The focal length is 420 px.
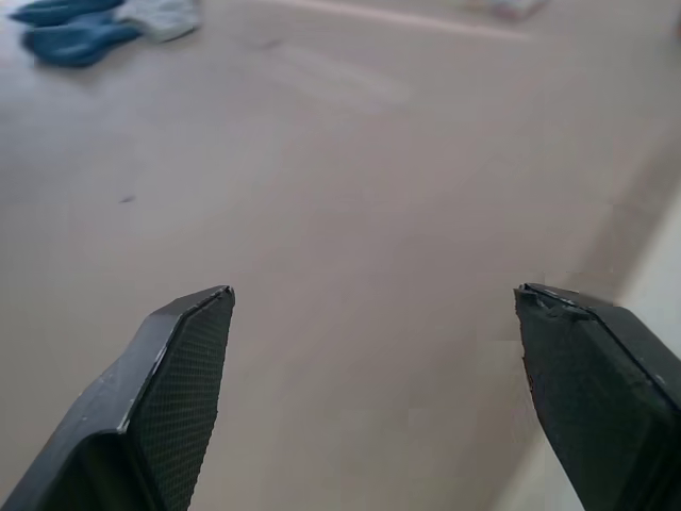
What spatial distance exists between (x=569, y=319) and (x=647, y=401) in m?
0.02

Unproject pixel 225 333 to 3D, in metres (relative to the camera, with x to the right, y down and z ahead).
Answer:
(-0.025, 0.018, 0.096)

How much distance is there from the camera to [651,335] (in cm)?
6.7

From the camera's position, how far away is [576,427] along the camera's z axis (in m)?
0.07

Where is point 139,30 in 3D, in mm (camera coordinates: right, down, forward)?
(-217, -253, 459)

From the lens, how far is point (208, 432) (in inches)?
3.19

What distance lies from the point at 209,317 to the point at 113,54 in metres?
0.48

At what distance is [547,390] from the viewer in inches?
3.28

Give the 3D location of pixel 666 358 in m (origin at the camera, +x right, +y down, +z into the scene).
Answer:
(0.050, 0.015, 0.062)

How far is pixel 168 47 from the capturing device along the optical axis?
451mm

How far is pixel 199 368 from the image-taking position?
3.07 inches

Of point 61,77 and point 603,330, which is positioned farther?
point 61,77

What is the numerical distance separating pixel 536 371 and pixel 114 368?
8.2 cm

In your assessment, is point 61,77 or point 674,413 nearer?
point 674,413

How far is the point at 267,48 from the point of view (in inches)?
17.30

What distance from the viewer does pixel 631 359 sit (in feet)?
0.21

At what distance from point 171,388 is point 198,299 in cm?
2.5

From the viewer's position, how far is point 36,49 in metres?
0.43

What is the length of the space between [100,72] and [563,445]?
1.659 ft

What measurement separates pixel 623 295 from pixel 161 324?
9.96 inches
